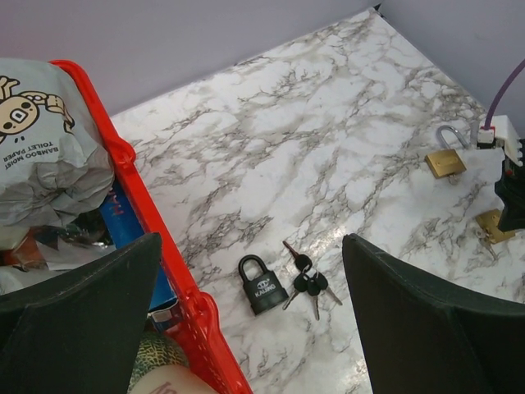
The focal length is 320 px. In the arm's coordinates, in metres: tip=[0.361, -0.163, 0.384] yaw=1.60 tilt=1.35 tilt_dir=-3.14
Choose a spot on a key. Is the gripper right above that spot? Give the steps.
Key: pixel (320, 278)
Spot straight below the gripper: (236, 327)
Offset right in the picture ≈ 0.128 m
Offset up in the picture ≈ 0.071 m
Picture right, in the arm's axes = (cos(yaw), sin(yaw)) = (cos(1.60), sin(1.60)) = (-0.029, 1.000)
Picture up, in the arm's axes = (-sin(yaw), cos(yaw)) = (-1.000, -0.029)
Move = offset right × picture right + offset up × picture up = 0.128 × (-0.029, 1.000) + 0.071 × (-1.000, -0.029) = (-0.075, 0.126) m
Goal = tip + move = (0.361, -0.163) + (-0.075, 0.126) = (0.286, -0.037) m
Distance to move = √((-0.075)² + 0.126²) = 0.147 m
Lined up (within 0.02 m)? 0.147 ≥ 0.02, so no
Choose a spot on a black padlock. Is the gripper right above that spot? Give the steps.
Black padlock: pixel (265, 291)
Spot straight below the gripper: (236, 327)
Offset right in the picture ≈ 0.040 m
Offset up in the picture ≈ 0.047 m
Picture right, in the arm's axes = (cos(yaw), sin(yaw)) = (cos(1.60), sin(1.60)) = (-0.029, 1.000)
Picture up, in the arm's axes = (-sin(yaw), cos(yaw)) = (-1.000, -0.029)
Move = offset right × picture right + offset up × picture up = 0.040 × (-0.029, 1.000) + 0.047 × (-1.000, -0.029) = (-0.048, 0.039) m
Goal = tip + move = (0.361, -0.163) + (-0.048, 0.039) = (0.313, -0.124) m
Distance to move = √((-0.048)² + 0.039²) = 0.062 m
Lined up (within 0.02 m)? 0.062 ≥ 0.02, so no
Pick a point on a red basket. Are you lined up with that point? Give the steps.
Red basket: pixel (225, 379)
Spot straight below the gripper: (236, 327)
Offset right in the picture ≈ -0.011 m
Offset up in the picture ≈ -0.061 m
Picture right, in the arm's axes = (cos(yaw), sin(yaw)) = (cos(1.60), sin(1.60)) = (-0.029, 1.000)
Picture up, in the arm's axes = (-sin(yaw), cos(yaw)) = (-1.000, -0.029)
Move = offset right × picture right + offset up × picture up = -0.011 × (-0.029, 1.000) + (-0.061) × (-1.000, -0.029) = (0.061, -0.009) m
Goal = tip + move = (0.361, -0.163) + (0.061, -0.009) = (0.422, -0.172) m
Distance to move = √(0.061² + (-0.009)²) = 0.062 m
Lined up (within 0.02 m)? 0.062 ≥ 0.02, so no
